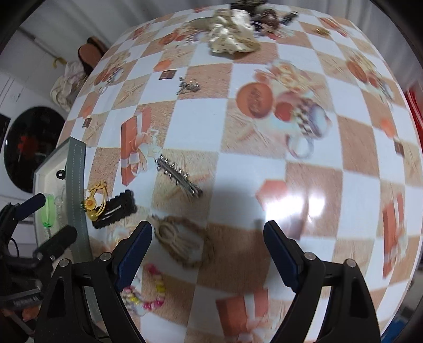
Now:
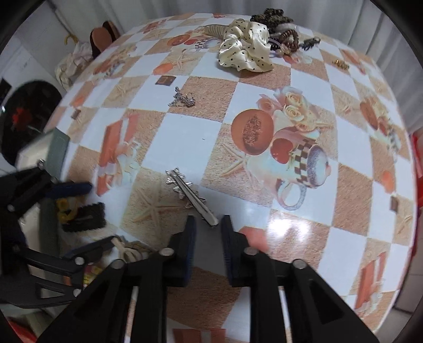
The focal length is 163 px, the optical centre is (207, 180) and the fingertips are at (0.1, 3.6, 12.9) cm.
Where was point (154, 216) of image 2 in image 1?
[183, 188]
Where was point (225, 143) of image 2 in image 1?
[234, 113]
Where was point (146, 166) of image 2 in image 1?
[168, 147]
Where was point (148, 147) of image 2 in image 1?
[167, 131]
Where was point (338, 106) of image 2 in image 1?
[326, 68]
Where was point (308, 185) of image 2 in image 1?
[313, 136]
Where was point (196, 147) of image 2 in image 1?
[209, 122]
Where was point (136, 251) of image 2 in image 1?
[170, 225]
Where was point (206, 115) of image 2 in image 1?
[211, 95]
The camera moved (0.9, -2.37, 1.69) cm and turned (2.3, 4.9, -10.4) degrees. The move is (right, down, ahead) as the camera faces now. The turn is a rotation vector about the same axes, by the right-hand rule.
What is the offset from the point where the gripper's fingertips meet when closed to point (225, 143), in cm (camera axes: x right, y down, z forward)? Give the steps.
In image 1: (234, 113)
Lens distortion: too large to triangulate
Estimated depth: about 14.7 cm
Right of the camera = (x - centre x) * depth / focal length = (225 - 207) * 14.7 / 163 = 1.6 cm
Down from the camera = (y - centre y) * depth / focal length = (143 - 180) * 14.7 / 163 = -3.3 cm
From the fingertips = (right, down, depth) - fingertips = (1.6, -3.3, 14.7) - (0.1, 3.6, 12.9) = (1.5, -6.9, 1.8) cm
If I closed now, would that point be between the fingertips? no
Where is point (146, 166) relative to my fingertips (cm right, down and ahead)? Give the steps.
In image 1: (168, 147)
Lens distortion: small
Corrected for the turn = (168, 147) rotated by (-2.3, -4.9, 10.4) degrees = (160, 145)
Disparity in y = 145 - 166 = -21 px
Pixels from centre = 145 - 180 = -35 px
Depth = (focal length * move down - pixels from centre * move ahead) / disparity = (163 * (-2.37) - (-35) * 1.69) / (-21) = (-386.31 - (-59.15)) / (-21) = -327.16 / (-21) = 15.6 cm
Right of the camera: about -6.1 cm
Down from the camera: about -1.4 cm
From the fingertips = (right, down, depth) - fingertips = (-6.1, -1.4, 15.6) - (0.1, 3.6, 12.9) = (-6.2, -5.0, 2.7) cm
If I closed now, would that point be between the fingertips? no
